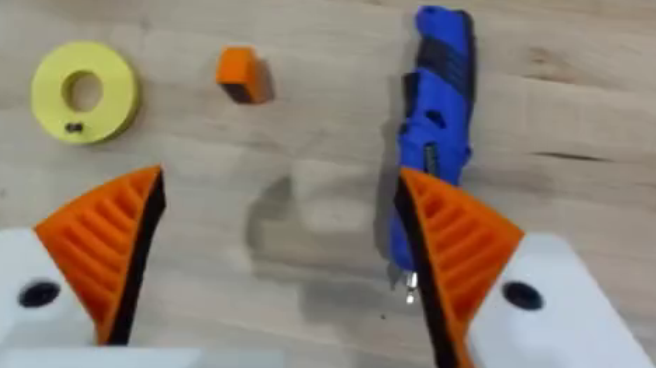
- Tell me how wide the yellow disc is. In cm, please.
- Approximately 9.2 centimetres.
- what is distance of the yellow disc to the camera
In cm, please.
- Approximately 42.3 centimetres.
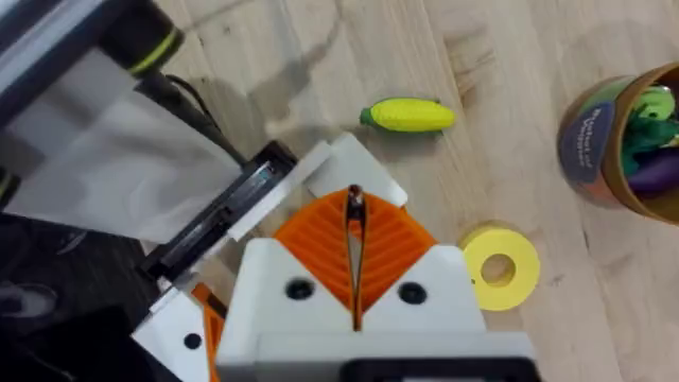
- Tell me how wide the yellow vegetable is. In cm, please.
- Approximately 3.2 centimetres.
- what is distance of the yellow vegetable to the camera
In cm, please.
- Approximately 36.1 centimetres.
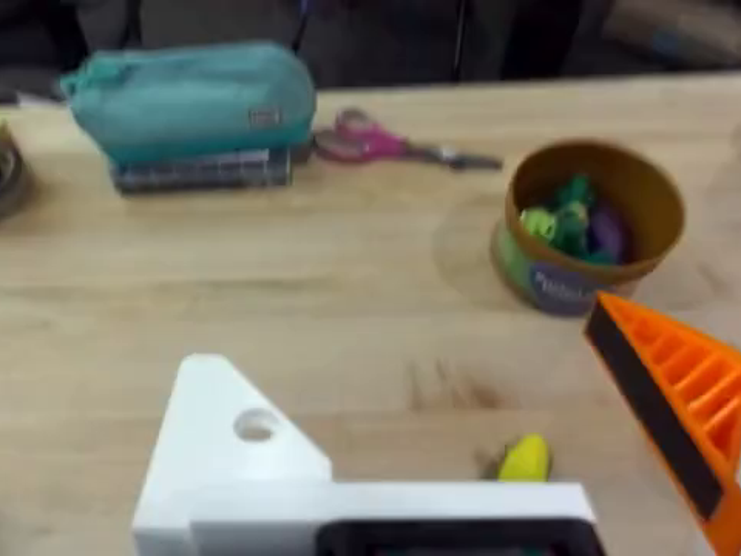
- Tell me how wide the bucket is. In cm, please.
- Approximately 13.4 centimetres.
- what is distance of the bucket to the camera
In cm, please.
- Approximately 45.2 centimetres.
